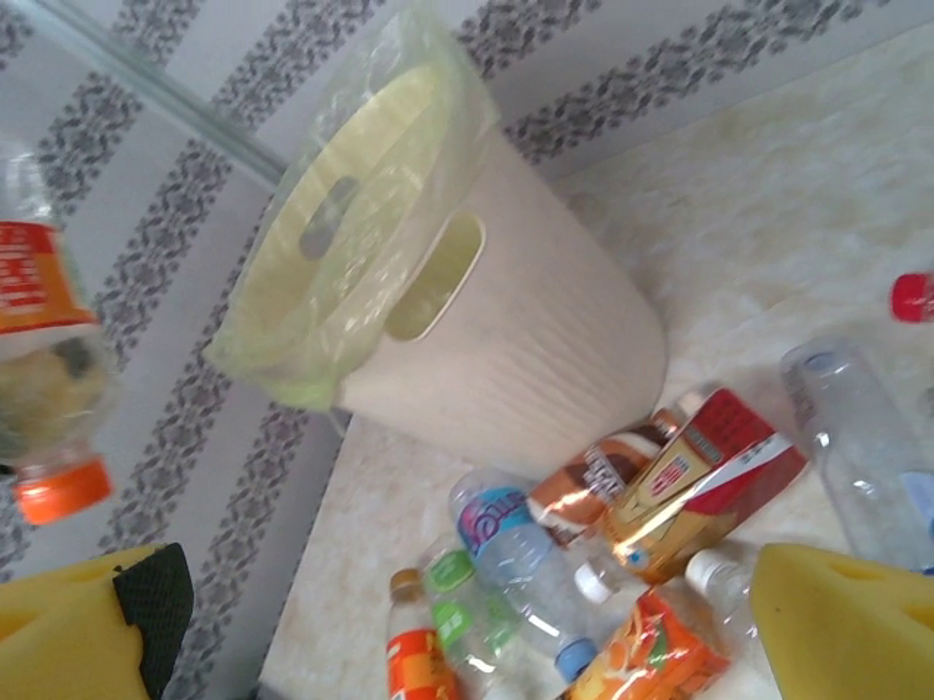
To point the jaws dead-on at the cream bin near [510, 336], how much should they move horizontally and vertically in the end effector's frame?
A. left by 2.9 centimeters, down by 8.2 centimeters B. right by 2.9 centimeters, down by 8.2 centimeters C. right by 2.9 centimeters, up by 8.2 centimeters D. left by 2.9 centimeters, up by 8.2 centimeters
B. right by 2.9 centimeters, down by 8.2 centimeters
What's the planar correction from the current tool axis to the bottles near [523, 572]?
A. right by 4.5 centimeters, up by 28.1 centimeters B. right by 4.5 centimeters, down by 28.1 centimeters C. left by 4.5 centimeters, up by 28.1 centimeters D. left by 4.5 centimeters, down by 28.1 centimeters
B. right by 4.5 centimeters, down by 28.1 centimeters
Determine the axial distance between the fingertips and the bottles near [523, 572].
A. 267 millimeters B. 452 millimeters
A. 267 millimeters
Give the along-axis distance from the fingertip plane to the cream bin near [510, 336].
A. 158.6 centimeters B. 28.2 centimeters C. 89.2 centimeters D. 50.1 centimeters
B. 28.2 centimeters
